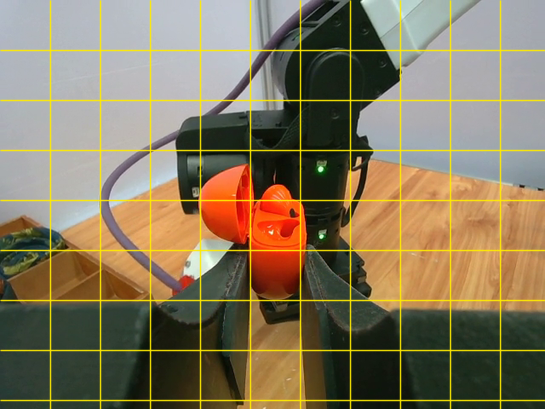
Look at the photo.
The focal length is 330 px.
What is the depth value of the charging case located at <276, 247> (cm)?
10.8 cm
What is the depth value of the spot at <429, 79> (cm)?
70.4 cm
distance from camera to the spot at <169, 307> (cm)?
7.4 cm
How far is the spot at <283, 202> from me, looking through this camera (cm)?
13.0 cm
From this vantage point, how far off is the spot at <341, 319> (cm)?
6.7 cm
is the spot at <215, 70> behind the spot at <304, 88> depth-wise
yes
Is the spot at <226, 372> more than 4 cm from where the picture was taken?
yes
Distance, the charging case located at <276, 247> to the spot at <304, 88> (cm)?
12.4 cm
